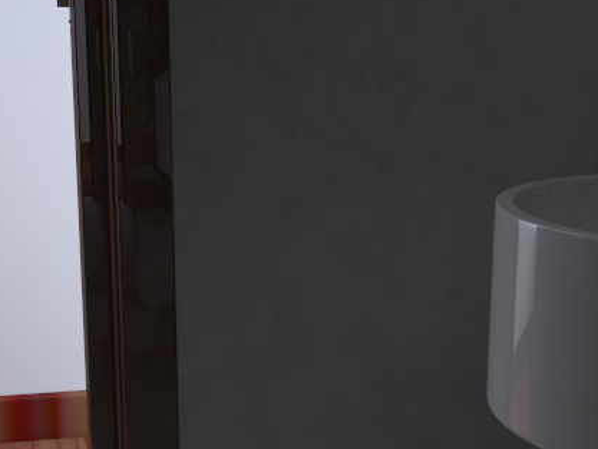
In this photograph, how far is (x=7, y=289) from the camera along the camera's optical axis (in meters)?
2.92

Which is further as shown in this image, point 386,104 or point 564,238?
point 386,104

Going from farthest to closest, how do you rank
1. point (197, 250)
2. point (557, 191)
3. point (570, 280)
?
point (197, 250) > point (557, 191) > point (570, 280)

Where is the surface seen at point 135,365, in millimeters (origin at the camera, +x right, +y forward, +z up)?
(-178, 1382, -153)

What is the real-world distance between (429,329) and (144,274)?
0.34m

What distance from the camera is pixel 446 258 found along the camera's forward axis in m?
1.45

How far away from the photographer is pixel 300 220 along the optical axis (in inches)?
55.1

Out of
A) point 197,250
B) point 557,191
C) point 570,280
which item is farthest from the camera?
point 197,250

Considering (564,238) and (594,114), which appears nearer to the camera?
(564,238)

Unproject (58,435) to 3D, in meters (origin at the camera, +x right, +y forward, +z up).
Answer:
(-0.57, 2.98, -0.50)

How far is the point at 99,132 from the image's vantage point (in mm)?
1408

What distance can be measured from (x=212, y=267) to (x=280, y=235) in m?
0.08

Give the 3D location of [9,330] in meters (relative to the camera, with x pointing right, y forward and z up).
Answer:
(-0.67, 2.94, -0.25)

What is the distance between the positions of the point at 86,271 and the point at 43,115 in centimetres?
151

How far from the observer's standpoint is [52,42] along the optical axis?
2855 millimetres

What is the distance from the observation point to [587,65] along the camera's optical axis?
1.45m

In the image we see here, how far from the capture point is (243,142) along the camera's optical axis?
1.37 meters

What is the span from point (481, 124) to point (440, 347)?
0.85ft

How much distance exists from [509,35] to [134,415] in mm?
588

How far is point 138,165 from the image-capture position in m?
1.35

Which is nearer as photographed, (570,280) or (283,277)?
(570,280)

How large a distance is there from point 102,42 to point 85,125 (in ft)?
0.30

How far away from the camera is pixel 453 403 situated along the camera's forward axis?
148 cm
